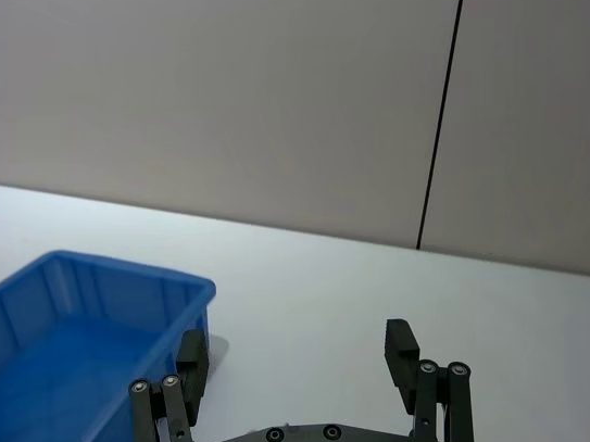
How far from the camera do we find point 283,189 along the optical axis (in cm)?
57.8

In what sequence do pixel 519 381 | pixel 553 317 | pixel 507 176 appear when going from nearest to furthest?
pixel 519 381
pixel 553 317
pixel 507 176

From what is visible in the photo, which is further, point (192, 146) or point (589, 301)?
point (192, 146)

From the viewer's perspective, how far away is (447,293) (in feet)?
1.548

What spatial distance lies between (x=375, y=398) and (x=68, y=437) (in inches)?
9.26

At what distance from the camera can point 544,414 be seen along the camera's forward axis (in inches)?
13.23

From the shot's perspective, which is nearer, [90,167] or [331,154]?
[331,154]

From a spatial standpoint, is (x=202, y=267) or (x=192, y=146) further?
(x=192, y=146)

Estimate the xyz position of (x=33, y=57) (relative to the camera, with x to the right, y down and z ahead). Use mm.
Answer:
(-366, -229, 586)

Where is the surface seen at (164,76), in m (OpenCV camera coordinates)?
(-0.169, -0.187, 0.549)

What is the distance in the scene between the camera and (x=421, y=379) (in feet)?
0.459

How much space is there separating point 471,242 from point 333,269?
7.03 inches

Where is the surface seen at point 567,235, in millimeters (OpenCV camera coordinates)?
(314, 16, 497)

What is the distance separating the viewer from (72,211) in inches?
24.63

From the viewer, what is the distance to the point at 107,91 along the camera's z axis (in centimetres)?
58.1

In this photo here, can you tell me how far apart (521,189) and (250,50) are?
13.87 inches

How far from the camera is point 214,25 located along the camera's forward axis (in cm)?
50.8

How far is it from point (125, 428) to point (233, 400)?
96mm

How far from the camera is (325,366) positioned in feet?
1.241

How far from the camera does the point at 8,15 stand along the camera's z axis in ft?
1.867

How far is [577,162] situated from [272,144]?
345 millimetres

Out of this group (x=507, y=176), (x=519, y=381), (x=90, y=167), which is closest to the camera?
(x=519, y=381)

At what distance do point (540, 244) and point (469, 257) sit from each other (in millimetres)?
80
